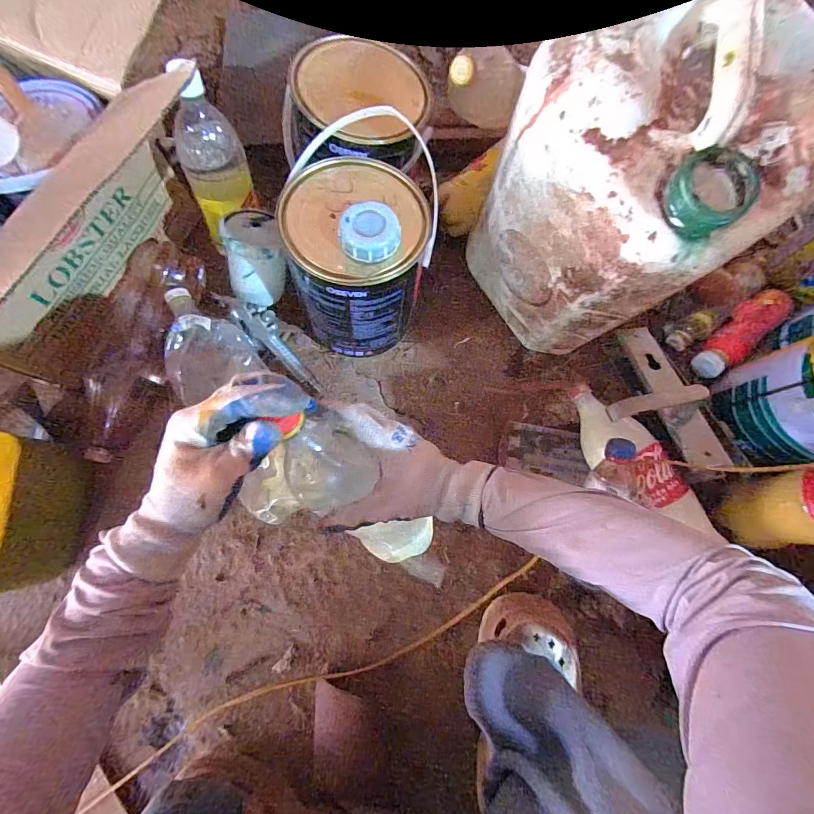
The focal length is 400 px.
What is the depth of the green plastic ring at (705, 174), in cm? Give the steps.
Endpoints: (662, 192), (760, 192)
Actual size ≈ 7.8 cm
Size in the image = 760 - 662 = 98 px
Distance from the camera = focal length × actual size / size in the image = 400 × 7.8 / 98 = 31.8 cm
